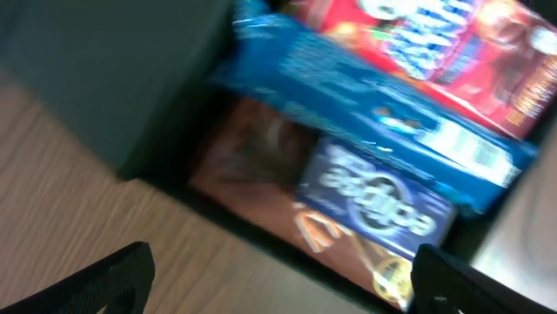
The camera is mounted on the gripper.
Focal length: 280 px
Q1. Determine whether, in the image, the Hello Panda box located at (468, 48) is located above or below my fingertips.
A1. Above

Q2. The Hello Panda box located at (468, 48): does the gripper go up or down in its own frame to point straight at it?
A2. Up

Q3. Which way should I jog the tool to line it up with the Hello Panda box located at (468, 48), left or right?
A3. Right

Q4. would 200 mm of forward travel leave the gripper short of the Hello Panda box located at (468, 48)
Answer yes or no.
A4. No

